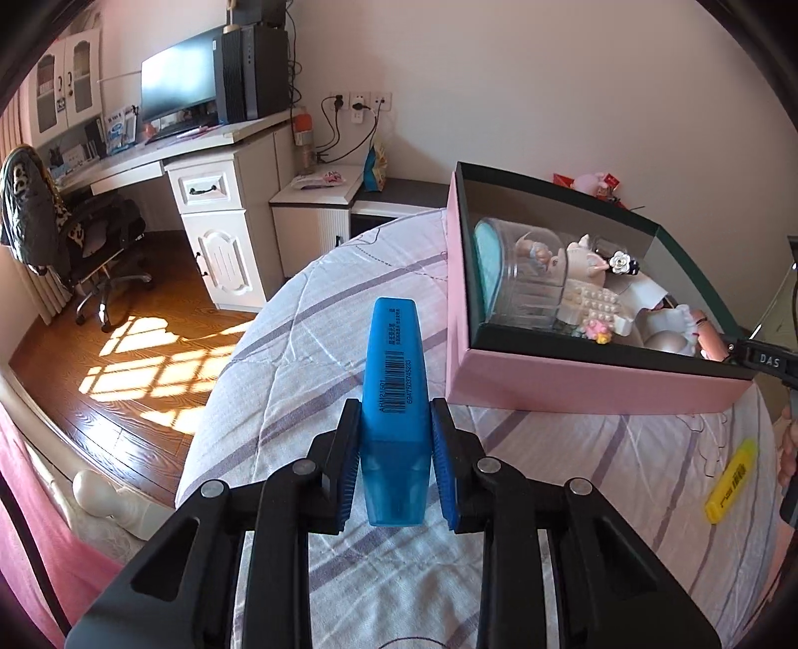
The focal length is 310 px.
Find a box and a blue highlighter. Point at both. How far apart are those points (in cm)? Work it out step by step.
Box: pixel (497, 366), depth ≈ 13.2 cm
Blue highlighter: pixel (394, 415), depth ≈ 10.7 cm
Difference across the image ≈ 4.9 cm
Depth difference = 13.2 - 10.7 = 2.5 cm
Straight-line distance = √(difference across the image² + depth difference²) = √(4.9² + 2.5²) = 5.5 cm
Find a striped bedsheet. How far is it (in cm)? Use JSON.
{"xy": [380, 584], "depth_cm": 9.2}
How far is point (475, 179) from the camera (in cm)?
28.4
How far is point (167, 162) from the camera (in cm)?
70.7
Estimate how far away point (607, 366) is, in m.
0.124
